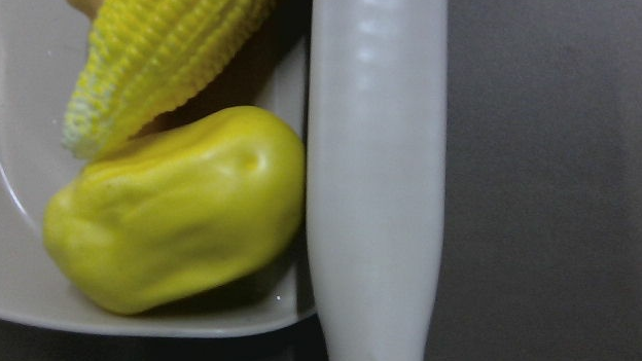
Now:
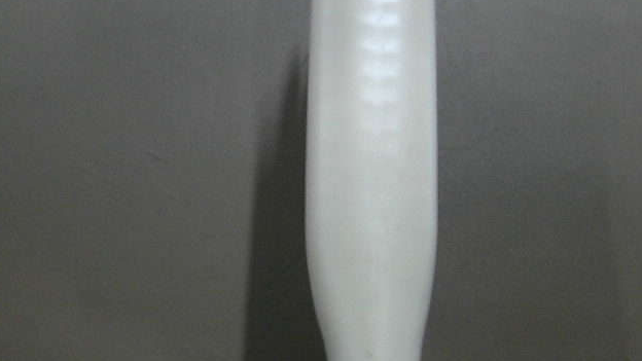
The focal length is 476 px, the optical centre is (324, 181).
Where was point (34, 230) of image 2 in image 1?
[512, 130]
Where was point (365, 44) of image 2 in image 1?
moved
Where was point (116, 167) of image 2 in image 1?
[617, 42]
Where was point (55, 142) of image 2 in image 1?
[528, 19]
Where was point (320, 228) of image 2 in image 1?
moved
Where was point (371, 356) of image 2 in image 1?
moved
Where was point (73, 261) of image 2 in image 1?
[568, 166]
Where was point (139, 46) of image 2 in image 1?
out of view
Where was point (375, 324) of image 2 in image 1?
moved
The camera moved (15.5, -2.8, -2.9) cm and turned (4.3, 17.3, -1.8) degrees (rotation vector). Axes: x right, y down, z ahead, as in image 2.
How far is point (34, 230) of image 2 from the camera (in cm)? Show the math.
Same point in image 1: (512, 130)
Lens distortion: small
Corrected for the turn = (512, 130) rotated by (-4.3, -17.3, 1.8) degrees = (360, 172)
Parallax in x = 360 − 34 = 326 px
Pixels from centre = 360 − 324 = 36 px
Depth = (focal length × move right − pixels from centre × move ahead) ÷ parallax = (476 × 15.5 − 36 × (-2.9)) ÷ 326 = (7378 − (-104.4)) ÷ 326 = 7482.4 ÷ 326 = 23.0 cm
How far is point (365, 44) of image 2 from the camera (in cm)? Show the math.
Same point in image 1: it moved, so can't triangulate
Estimated depth ≈ 12.7 cm
